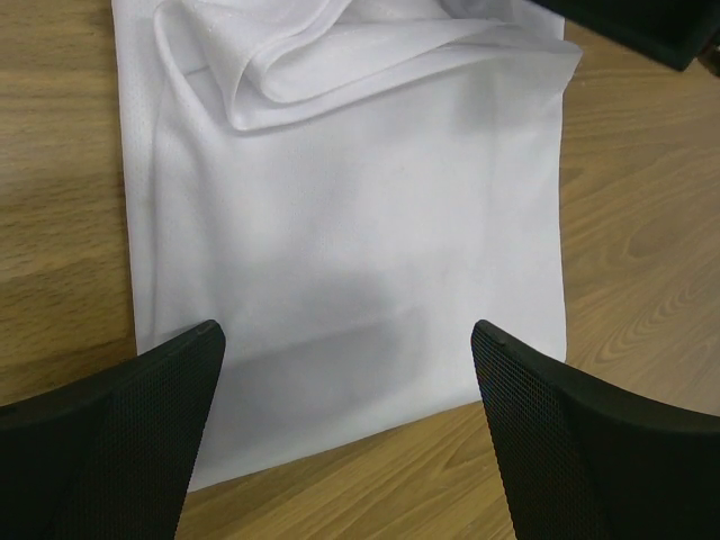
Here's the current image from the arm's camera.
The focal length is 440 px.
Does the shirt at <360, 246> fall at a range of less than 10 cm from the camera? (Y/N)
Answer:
N
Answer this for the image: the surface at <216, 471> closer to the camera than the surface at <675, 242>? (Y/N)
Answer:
Y
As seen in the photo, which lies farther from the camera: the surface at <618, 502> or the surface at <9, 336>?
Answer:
the surface at <9, 336>
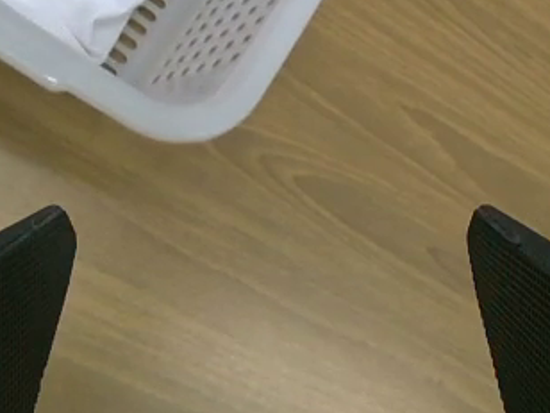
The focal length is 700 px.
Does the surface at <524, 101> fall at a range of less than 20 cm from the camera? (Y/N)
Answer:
N
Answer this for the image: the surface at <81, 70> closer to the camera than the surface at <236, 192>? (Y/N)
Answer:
Y
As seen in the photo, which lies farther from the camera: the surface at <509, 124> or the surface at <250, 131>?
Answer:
the surface at <509, 124>
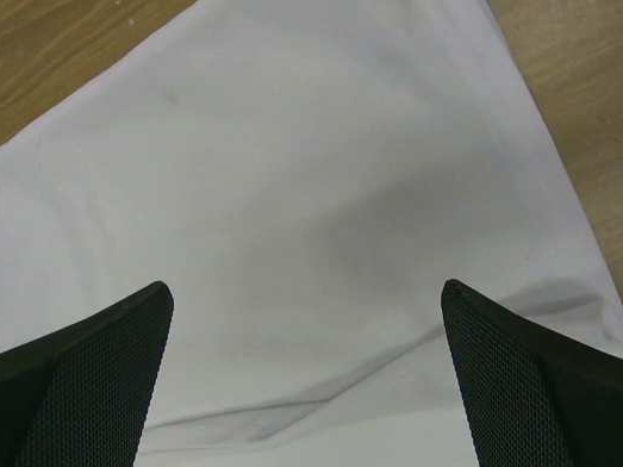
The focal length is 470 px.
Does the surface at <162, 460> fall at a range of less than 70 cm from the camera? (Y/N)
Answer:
Y
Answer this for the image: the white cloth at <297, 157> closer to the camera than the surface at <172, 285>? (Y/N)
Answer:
Y
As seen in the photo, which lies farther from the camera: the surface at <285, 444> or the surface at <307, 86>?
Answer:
the surface at <285, 444>
